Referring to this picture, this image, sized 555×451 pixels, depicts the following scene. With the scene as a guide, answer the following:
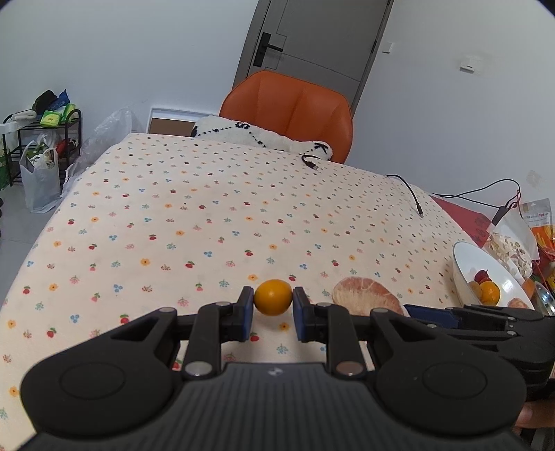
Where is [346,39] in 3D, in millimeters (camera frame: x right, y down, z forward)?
(471, -1280, 1319)

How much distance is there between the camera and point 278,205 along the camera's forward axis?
1.043 ft

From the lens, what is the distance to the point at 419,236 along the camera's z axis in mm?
373

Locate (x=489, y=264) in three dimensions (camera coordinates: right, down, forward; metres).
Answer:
(0.353, 0.053, 0.313)

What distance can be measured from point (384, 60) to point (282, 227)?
1.712 meters

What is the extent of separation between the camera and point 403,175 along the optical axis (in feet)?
4.068

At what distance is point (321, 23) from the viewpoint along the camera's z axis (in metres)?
1.226

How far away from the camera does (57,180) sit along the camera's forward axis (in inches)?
42.06

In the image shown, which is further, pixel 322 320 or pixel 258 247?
pixel 258 247

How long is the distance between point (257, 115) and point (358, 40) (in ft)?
3.883

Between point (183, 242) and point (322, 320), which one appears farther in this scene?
point (183, 242)

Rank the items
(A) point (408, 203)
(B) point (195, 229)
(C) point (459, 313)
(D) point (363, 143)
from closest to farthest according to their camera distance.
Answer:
1. (C) point (459, 313)
2. (B) point (195, 229)
3. (A) point (408, 203)
4. (D) point (363, 143)

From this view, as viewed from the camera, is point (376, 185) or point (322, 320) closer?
point (322, 320)

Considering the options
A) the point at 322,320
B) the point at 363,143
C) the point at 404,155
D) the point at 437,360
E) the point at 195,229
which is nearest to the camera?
the point at 437,360

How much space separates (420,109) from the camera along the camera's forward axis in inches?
43.41

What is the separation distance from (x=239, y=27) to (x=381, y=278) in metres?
1.594

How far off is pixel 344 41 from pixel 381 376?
1.872 meters

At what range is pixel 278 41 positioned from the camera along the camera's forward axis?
126.8cm

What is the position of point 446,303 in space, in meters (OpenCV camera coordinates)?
(0.203, 0.085, 0.249)

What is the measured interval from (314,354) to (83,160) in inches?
63.87

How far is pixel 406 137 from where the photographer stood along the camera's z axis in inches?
47.69

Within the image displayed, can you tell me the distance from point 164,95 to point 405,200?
1.484m

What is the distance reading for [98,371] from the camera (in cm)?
4.8
